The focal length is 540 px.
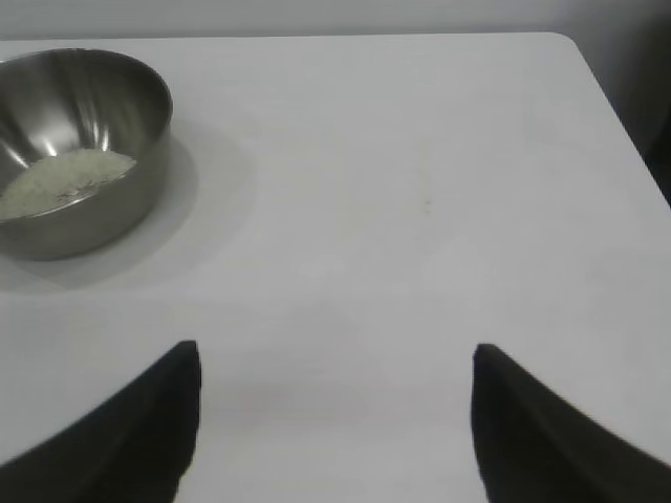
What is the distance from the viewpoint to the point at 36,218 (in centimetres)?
34.4

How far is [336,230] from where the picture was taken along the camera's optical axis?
42.2 centimetres

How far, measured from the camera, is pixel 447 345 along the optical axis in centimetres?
35.3

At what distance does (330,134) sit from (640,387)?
318 mm

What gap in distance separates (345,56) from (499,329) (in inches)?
14.32

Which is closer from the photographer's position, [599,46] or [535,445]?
[535,445]

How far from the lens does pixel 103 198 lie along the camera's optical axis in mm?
365

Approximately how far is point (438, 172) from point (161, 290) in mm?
246

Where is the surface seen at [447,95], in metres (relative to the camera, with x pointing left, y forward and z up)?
(-0.108, 0.540, 0.144)

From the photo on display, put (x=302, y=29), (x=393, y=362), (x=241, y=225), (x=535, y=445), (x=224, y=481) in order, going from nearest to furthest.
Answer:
(x=535, y=445), (x=224, y=481), (x=393, y=362), (x=241, y=225), (x=302, y=29)

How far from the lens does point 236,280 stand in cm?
39.0

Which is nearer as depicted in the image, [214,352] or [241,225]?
[214,352]

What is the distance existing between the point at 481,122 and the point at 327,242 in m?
0.208

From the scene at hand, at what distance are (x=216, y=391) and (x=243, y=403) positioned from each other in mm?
20

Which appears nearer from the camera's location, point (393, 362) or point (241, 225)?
point (393, 362)

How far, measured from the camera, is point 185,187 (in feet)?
1.497

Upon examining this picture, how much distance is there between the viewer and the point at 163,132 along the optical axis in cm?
39.4

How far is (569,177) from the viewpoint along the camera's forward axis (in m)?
0.458

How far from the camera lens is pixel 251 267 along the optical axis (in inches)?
15.65

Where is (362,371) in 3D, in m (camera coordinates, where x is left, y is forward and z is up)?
(-0.015, 0.341, -0.084)

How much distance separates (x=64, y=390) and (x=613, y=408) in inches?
13.14

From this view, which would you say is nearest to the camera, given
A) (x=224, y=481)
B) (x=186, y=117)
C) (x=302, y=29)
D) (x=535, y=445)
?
(x=535, y=445)

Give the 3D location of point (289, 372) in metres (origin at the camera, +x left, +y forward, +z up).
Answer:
(0.031, 0.342, -0.084)
